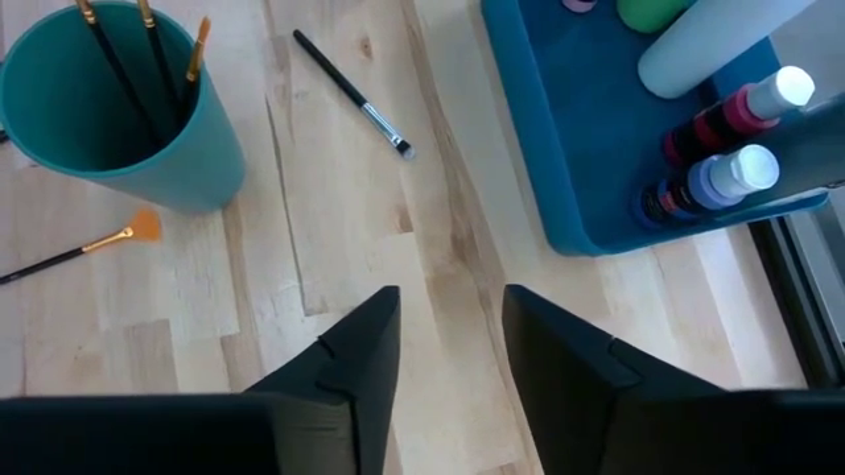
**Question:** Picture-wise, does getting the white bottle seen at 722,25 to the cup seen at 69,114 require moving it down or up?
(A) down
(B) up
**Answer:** A

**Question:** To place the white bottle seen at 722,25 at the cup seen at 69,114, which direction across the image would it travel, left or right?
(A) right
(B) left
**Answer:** B

